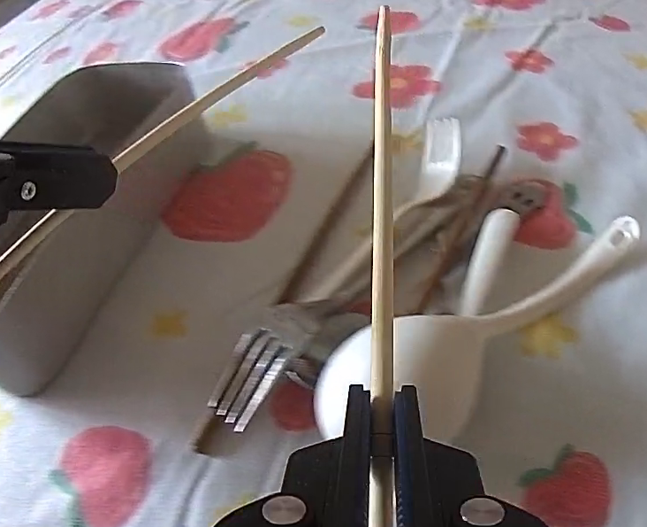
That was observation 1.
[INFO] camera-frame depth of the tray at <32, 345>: 22.5 centimeters.
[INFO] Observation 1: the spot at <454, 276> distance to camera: 24.3 centimeters.
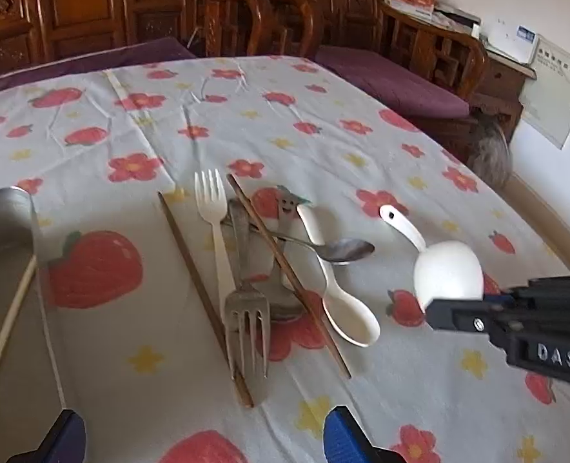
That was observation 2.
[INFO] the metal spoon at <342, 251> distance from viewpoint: 30.0 centimeters.
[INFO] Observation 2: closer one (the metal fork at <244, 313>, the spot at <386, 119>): The metal fork at <244, 313>.
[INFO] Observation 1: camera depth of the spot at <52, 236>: 22.8 centimeters.
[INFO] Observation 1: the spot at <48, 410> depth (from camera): 23.3 centimeters.
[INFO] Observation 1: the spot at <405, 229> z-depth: 26.4 centimeters.
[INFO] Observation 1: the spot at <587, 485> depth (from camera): 17.1 centimeters.
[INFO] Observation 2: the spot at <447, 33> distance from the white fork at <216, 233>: 133.6 centimeters.
